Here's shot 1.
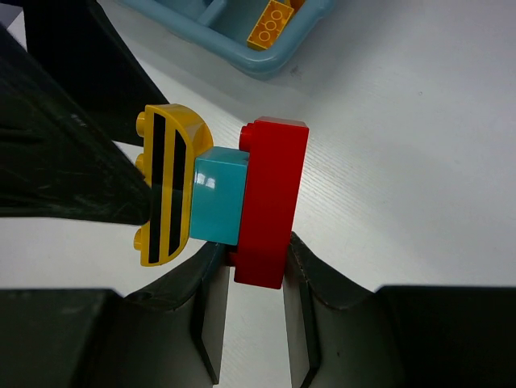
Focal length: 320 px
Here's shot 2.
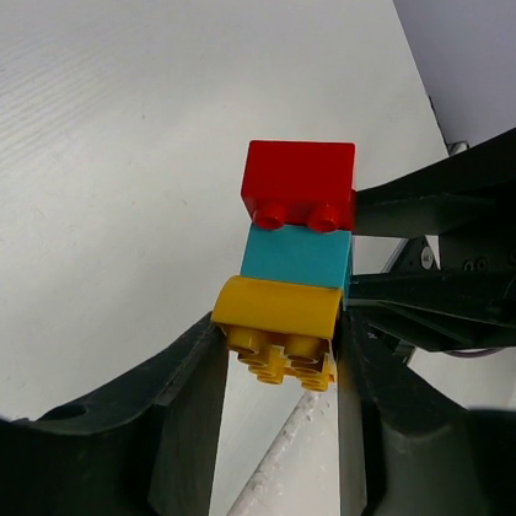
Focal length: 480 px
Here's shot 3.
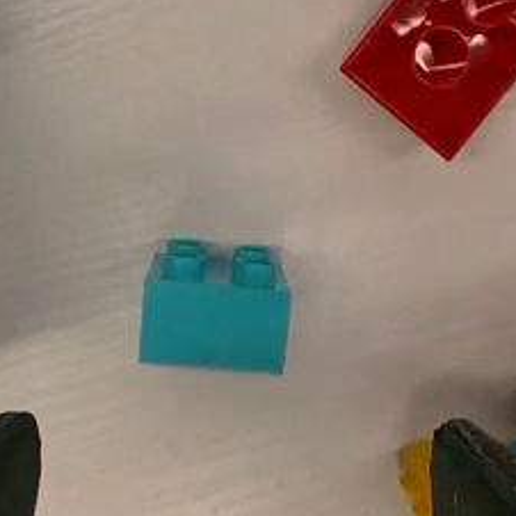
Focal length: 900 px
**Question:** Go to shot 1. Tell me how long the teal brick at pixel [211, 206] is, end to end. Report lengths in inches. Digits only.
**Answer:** 1.4

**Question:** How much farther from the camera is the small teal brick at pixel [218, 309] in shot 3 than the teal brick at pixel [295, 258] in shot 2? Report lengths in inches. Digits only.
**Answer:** 1.9

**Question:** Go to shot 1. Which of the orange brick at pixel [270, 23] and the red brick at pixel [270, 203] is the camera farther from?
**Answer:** orange brick

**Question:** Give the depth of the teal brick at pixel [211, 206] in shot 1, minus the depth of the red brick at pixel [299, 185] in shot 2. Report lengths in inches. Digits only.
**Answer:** -0.8

